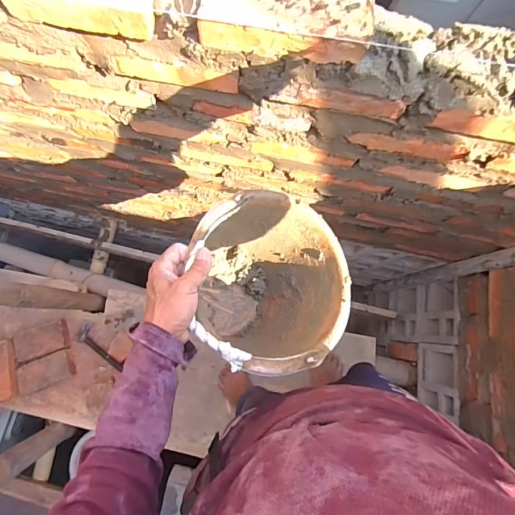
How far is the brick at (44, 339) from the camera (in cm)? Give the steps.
Edges: (13, 350), (68, 331)
True size: about 20.3 cm
Size in pixels = sqrt((68 - 13)^2 + (350 - 331)^2) = 58 px
Focal length: about 360 px
Distance = focal length * true size / size in pixels = 360 * 20.3 / 58 = 126.0 cm
